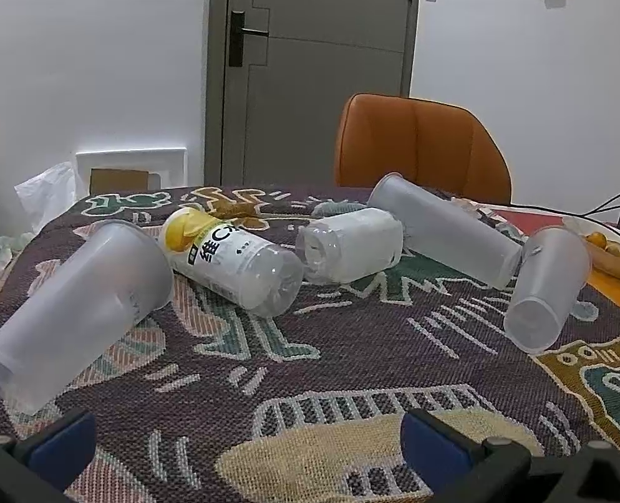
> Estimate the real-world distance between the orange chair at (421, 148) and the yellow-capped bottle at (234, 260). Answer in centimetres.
80.9 cm
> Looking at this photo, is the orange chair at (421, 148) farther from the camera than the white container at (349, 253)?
yes
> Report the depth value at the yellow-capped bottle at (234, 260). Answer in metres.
0.372 m
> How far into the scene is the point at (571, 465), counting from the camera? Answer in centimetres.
7.7 cm
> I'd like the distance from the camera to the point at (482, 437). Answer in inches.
11.2 in
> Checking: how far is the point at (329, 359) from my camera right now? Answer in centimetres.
34.9 cm
